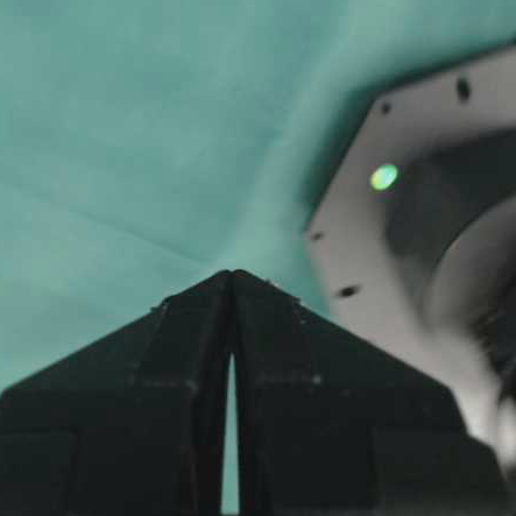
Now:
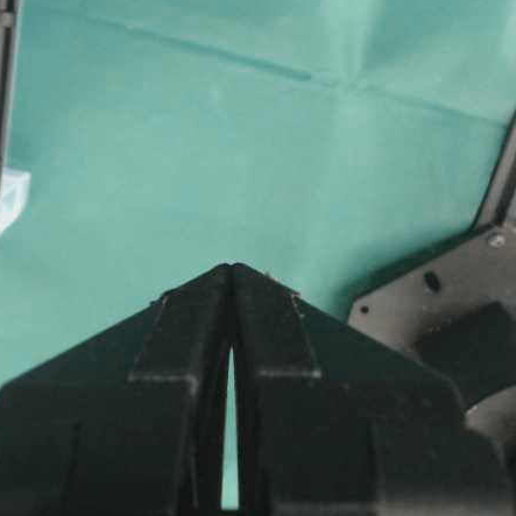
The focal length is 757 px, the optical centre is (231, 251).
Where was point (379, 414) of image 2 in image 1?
on the gripper
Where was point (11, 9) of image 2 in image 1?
out of view
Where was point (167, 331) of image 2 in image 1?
on the gripper
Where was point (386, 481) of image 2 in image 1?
on the gripper
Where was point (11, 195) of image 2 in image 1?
out of view
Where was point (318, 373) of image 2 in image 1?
on the gripper
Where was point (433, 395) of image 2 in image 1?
on the gripper
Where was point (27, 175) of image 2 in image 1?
out of view
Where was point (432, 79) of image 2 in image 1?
out of view
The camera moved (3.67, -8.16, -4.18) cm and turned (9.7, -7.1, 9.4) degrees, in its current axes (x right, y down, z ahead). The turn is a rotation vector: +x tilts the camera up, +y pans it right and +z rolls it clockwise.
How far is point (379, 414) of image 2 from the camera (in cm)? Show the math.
In image 1: it moves with the camera, so can't triangulate
Estimated depth ≈ 8.2 cm
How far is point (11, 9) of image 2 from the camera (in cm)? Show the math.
In image 1: out of view, so can't triangulate
Estimated depth ≈ 29.4 cm
